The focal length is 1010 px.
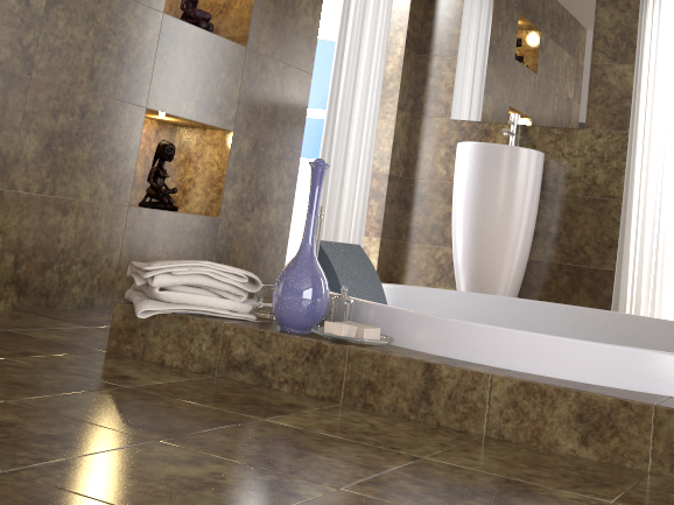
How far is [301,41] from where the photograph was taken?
4.59m

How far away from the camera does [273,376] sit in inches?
95.9

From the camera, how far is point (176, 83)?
382cm

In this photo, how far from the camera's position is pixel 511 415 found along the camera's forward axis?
2.18 meters

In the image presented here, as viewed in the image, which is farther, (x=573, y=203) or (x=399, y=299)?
(x=573, y=203)

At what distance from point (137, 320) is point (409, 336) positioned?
2.25 feet

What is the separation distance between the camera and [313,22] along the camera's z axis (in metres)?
4.66

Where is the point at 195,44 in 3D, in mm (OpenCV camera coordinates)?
(-556, -797, 3878)

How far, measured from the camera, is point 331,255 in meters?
3.37

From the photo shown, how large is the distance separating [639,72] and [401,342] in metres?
3.24

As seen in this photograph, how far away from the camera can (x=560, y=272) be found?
5.38 meters

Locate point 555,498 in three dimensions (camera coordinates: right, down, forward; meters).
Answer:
(0.35, 0.38, 1.73)

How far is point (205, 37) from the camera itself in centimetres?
393

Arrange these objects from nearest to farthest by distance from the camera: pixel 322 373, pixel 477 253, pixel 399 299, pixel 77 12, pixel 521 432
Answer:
pixel 521 432 < pixel 322 373 < pixel 77 12 < pixel 399 299 < pixel 477 253

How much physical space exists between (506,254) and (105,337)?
8.78 ft

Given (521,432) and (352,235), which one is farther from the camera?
(352,235)

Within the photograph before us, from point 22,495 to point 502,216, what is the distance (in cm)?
396

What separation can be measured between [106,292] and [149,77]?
2.52 ft

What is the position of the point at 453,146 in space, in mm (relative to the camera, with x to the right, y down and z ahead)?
(651, -586, 5671)

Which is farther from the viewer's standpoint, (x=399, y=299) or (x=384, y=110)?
(x=384, y=110)

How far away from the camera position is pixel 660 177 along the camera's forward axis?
5.14 m

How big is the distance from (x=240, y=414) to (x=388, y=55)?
12.7 feet

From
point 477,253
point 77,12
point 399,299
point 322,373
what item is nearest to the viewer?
point 322,373
